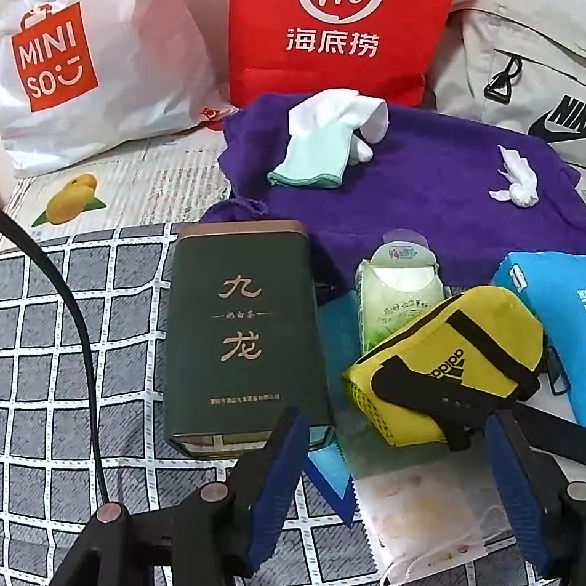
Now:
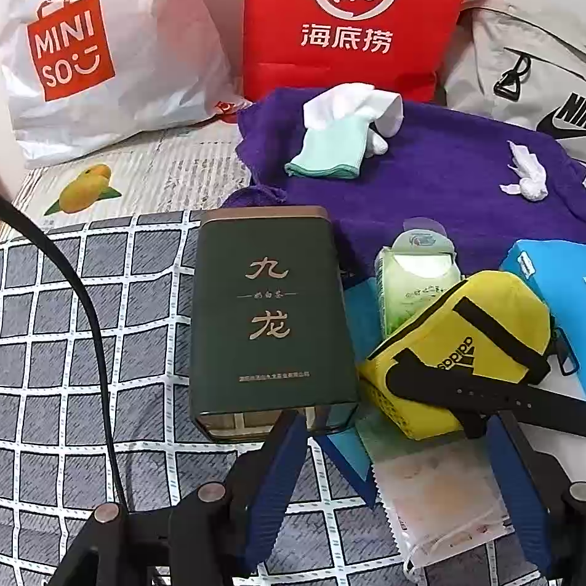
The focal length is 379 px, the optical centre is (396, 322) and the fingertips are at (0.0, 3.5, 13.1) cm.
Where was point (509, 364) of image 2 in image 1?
[498, 378]
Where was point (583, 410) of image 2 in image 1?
[572, 431]
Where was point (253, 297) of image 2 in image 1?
[226, 317]
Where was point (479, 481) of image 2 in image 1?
[459, 501]
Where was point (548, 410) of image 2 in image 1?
[536, 428]
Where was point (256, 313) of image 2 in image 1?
[228, 333]
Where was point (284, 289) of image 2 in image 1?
[256, 309]
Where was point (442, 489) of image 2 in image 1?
[422, 507]
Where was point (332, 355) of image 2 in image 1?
[303, 377]
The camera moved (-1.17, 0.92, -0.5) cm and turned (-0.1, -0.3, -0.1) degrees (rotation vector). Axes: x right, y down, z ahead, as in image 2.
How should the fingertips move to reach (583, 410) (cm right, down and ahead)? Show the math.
Match in image 1: (572, 431)
Lens distortion: large, but it mostly cancels out here
Corrected for the turn = (572, 431) rotated by (0.1, 0.3, 0.1) degrees = (574, 431)
Shift in y = 431 - 410 = 21 px
Pixels from centre = 431 - 322 = 109 px
Depth = (focal length × move down - pixels from centre × move ahead) / shift = (379 × 0.92 - 109 × (-0.5)) / 21 = (348.68 - (-54.5)) / 21 = 403.18 / 21 = 19.2 cm
Right of the camera ≈ 10.6 cm
Down from the camera ≈ 5.0 cm
From the fingertips = (right, down, depth) - fingertips = (10.6, 5.0, 19.2) - (0.0, 3.5, 13.1) = (10.6, 1.5, 6.1) cm
If I closed now, would that point be between the fingertips? no
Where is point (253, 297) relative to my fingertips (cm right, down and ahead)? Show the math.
Match in image 1: (226, 317)
Lens distortion: too large to triangulate
Estimated depth ≈ 17.2 cm
Right of the camera ≈ -6.8 cm
Down from the camera ≈ -1.2 cm
From the fingertips = (right, down, depth) - fingertips = (-6.8, -1.2, 17.2) - (0.0, 3.5, 13.1) = (-6.8, -4.7, 4.1) cm
If I closed now, would that point be between the fingertips? no
